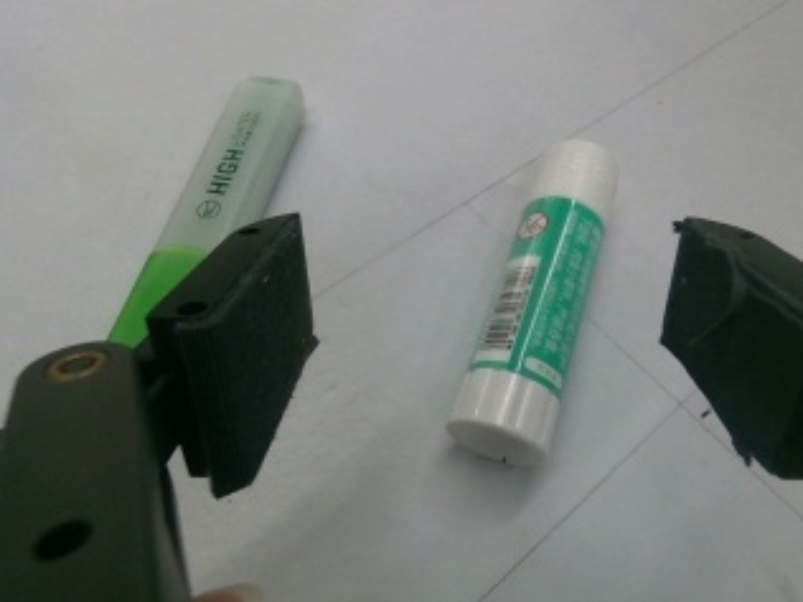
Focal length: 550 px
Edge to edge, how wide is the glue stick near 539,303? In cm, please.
2.1cm
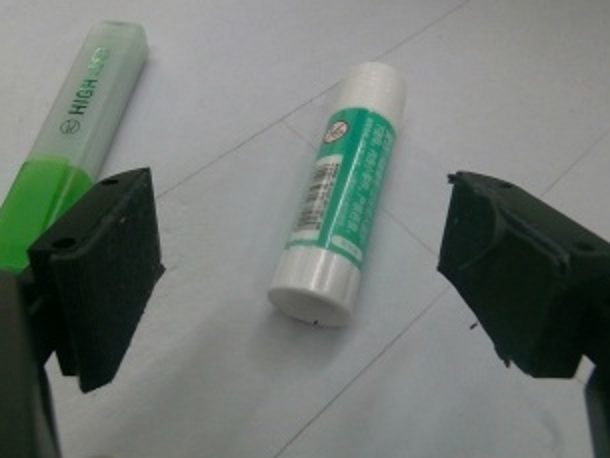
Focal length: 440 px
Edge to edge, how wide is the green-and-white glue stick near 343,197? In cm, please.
2.2cm
